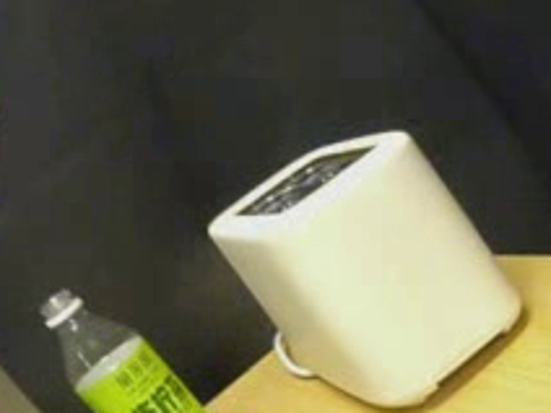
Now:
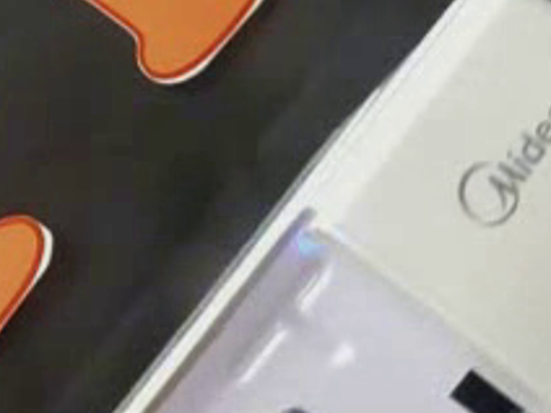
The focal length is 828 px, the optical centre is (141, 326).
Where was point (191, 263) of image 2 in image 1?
out of view
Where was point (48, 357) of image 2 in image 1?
out of view
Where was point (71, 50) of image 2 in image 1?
out of view
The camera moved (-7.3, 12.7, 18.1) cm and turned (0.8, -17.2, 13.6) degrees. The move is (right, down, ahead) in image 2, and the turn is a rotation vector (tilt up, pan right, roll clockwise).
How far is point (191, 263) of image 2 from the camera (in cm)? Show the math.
Match in image 1: out of view, so can't triangulate
Depth by eye: about 63.1 cm
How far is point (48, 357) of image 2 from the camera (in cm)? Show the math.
Match in image 1: out of view, so can't triangulate
Depth by eye: about 64.7 cm
